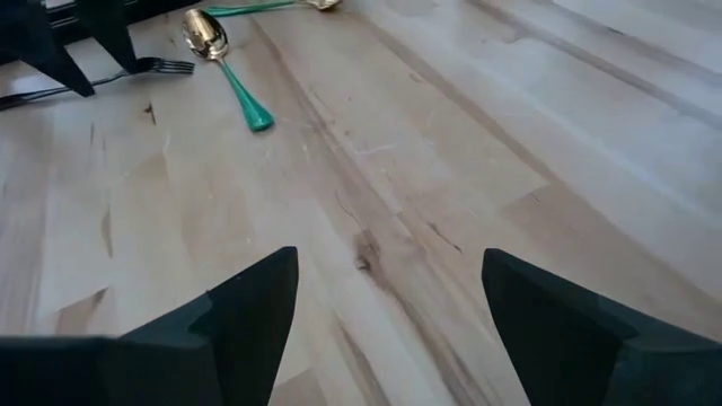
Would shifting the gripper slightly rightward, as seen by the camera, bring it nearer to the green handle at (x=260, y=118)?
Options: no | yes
no
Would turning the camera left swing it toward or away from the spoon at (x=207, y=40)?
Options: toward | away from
toward
